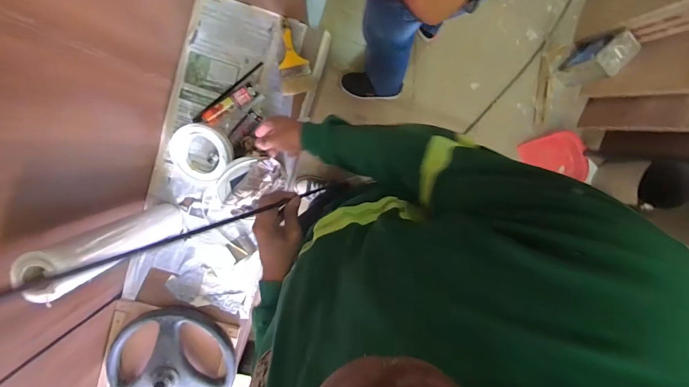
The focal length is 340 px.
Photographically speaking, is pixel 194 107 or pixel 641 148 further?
pixel 641 148

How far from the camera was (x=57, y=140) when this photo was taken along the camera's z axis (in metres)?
0.66

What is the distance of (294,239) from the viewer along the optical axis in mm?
553

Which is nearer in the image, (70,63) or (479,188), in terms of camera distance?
(479,188)

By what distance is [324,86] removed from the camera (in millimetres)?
1446

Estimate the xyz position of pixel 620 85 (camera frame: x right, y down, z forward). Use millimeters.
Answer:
(1463, -576, 1811)

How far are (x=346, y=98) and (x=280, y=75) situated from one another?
46.2 centimetres

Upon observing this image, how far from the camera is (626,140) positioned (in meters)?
1.34

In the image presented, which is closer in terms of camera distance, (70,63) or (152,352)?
(70,63)

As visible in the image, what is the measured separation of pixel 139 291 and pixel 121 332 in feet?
0.46

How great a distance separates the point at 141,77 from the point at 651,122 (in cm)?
166.5

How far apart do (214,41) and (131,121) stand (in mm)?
352

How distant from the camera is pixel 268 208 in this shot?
552 millimetres

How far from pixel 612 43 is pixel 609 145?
16.08 inches

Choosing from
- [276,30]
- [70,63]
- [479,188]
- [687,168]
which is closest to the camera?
[479,188]

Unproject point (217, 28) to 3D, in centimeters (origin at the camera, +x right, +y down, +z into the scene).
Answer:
(-38.9, -50.3, 104.2)

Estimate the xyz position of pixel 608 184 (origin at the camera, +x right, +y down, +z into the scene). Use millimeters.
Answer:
(1097, -38, 1416)

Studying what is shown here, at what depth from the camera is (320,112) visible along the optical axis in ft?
4.89

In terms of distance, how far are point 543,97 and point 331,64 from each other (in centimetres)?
90.7

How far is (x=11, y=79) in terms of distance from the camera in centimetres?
51.6

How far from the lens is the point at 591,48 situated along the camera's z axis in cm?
132.7

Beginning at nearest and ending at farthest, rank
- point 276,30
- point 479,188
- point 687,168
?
point 479,188 → point 276,30 → point 687,168

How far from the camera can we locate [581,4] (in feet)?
4.69
